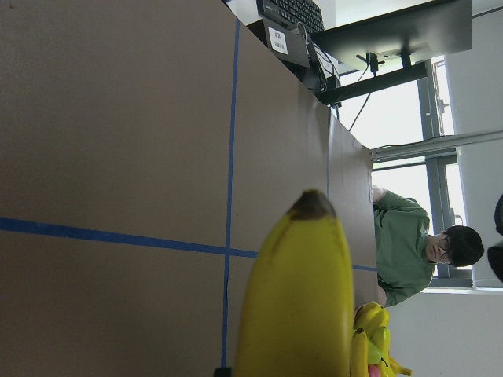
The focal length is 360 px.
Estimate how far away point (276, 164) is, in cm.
68.9
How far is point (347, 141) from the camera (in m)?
1.074
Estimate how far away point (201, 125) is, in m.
0.515
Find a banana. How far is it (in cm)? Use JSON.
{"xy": [295, 331], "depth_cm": 10.9}
